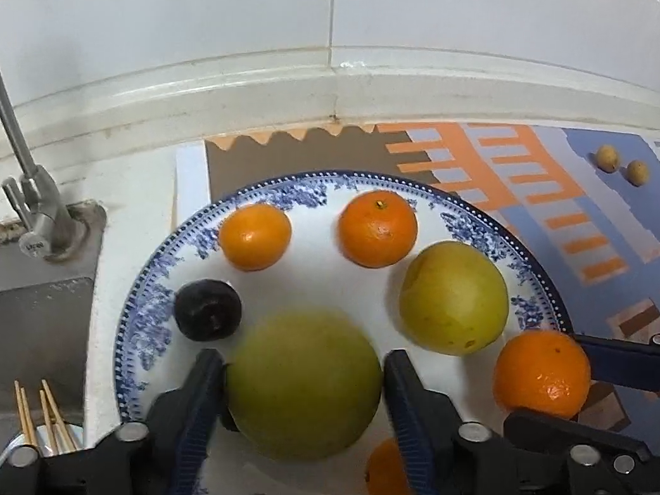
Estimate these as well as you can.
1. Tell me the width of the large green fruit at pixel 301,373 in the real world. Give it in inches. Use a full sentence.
The breadth of the large green fruit at pixel 301,373 is about 1.7 inches.
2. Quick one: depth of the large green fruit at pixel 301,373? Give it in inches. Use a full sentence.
The camera is separated from the large green fruit at pixel 301,373 by 3.6 inches.
